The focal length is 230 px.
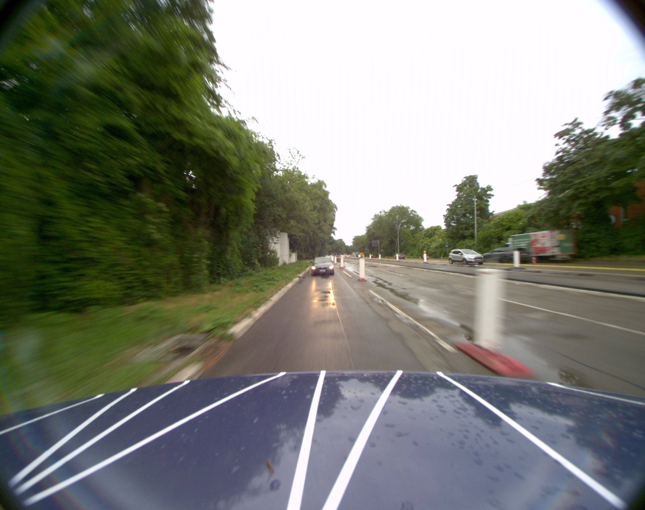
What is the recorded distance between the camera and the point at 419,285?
1201 centimetres

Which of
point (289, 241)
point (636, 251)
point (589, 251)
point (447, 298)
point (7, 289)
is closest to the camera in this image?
point (7, 289)

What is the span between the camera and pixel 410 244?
69.4m

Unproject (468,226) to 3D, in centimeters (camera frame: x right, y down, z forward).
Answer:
(2471, -519, 3853)

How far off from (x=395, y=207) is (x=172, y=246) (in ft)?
258

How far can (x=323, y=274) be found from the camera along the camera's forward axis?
1800 cm

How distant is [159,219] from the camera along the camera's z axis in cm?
719

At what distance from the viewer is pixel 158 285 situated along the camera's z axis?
6636mm

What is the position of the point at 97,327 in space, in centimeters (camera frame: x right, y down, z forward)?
(-428, 133, 429)

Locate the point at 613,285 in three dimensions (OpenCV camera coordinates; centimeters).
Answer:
(1176, 112, 920)

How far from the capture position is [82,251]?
16.8 ft

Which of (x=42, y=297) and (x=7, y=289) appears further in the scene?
(x=42, y=297)

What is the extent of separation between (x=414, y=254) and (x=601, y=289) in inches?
2273

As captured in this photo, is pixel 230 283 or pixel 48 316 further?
pixel 230 283

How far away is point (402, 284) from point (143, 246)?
1164cm

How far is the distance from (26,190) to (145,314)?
315 centimetres

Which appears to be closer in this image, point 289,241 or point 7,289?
point 7,289

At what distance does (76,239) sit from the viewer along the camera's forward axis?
5.06m

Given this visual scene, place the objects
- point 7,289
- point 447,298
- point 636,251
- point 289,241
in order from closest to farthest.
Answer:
point 7,289 → point 447,298 → point 636,251 → point 289,241

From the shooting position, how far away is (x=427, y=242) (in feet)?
176

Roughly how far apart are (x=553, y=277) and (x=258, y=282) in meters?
15.7

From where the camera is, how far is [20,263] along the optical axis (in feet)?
13.1

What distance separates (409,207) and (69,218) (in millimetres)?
78594
